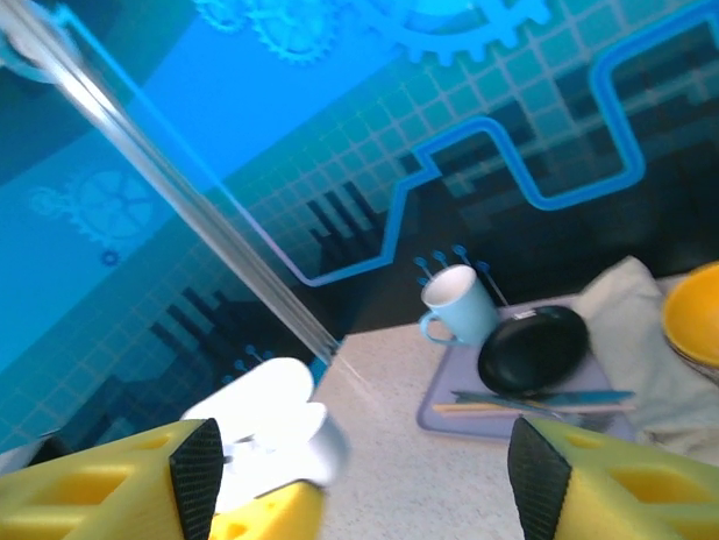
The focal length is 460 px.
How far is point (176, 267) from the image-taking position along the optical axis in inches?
32.35

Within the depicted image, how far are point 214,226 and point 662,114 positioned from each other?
2.359 ft

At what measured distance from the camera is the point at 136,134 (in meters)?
0.796

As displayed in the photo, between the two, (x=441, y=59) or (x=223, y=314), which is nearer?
(x=441, y=59)

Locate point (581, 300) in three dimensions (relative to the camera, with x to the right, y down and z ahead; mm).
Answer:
(288, 40, 589)

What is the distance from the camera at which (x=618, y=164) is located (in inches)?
20.12

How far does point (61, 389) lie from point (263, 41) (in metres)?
0.569

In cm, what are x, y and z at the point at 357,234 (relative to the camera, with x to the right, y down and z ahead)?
(-0.3, -5.9, 75.7)

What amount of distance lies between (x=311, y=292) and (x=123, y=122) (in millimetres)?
455

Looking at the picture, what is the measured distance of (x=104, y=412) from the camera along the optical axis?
68.7 centimetres

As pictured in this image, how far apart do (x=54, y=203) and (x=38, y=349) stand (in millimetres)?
227

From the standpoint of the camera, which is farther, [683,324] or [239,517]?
[683,324]

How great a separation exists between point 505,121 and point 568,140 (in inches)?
2.88

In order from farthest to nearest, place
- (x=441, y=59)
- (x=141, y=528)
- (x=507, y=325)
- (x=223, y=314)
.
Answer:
(x=223, y=314) > (x=507, y=325) > (x=441, y=59) > (x=141, y=528)

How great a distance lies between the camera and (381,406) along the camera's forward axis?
72.3 centimetres

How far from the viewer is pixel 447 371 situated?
2.235ft

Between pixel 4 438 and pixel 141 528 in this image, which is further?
pixel 4 438

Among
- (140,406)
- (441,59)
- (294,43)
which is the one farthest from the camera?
(140,406)

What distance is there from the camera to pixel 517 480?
0.292 feet

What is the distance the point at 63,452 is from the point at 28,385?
57.8 cm

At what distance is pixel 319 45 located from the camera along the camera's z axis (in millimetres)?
568

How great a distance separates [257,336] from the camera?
90.6 centimetres

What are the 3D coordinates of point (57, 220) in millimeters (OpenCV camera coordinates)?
(-471, -77, 703)
